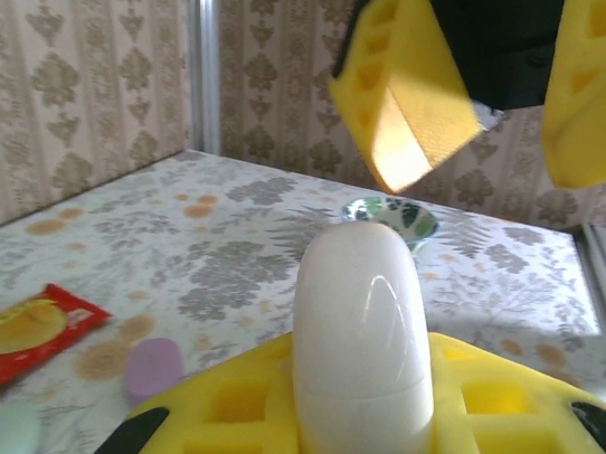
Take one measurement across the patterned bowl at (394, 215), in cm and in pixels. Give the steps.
True span ≈ 11.3 cm
Edge pixels: (356, 199), (432, 235)
Apparent span = √((432 - 356)² + (235 - 199)²) = 84 px
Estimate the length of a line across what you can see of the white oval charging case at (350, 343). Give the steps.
True span ≈ 1.9 cm
Edge pixels: (293, 343), (428, 343)
Apparent span = 428 - 293 = 135 px
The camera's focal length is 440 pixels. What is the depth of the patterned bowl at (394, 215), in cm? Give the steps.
Depth = focal length · true span / apparent span = 440 · 11.3 / 84 = 59.2 cm
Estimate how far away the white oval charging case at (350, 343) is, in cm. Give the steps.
Depth = focal length · true span / apparent span = 440 · 1.9 / 135 = 6.2 cm
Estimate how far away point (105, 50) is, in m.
0.636
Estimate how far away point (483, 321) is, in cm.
46.8
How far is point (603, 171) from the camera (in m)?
0.082
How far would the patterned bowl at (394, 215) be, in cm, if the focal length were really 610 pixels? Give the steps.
Depth = focal length · true span / apparent span = 610 · 11.3 / 84 = 82.1 cm
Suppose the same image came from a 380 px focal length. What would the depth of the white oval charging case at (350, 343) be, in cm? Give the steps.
Depth = focal length · true span / apparent span = 380 · 1.9 / 135 = 5.3 cm
